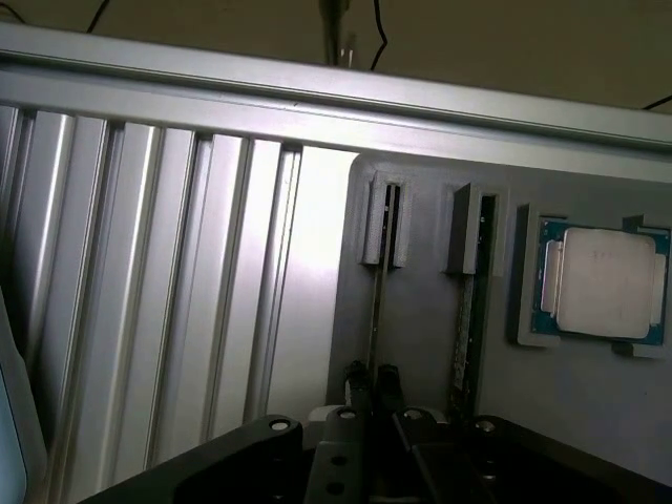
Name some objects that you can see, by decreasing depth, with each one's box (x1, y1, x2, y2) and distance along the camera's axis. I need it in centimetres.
gray plastic tray: [328, 155, 672, 485], 17.2 cm
gray plastic bracket: [612, 215, 672, 359], 16.7 cm
gray plastic bracket: [511, 205, 567, 348], 16.6 cm
CPU processor: [531, 219, 670, 345], 16.1 cm
gray plastic bracket: [361, 171, 413, 268], 15.7 cm
gray plastic bracket: [446, 184, 509, 277], 15.6 cm

